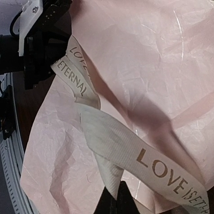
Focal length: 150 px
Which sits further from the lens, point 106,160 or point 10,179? point 10,179
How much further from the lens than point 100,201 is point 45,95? 0.259 m
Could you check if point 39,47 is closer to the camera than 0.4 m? yep
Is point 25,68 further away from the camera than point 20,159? nope
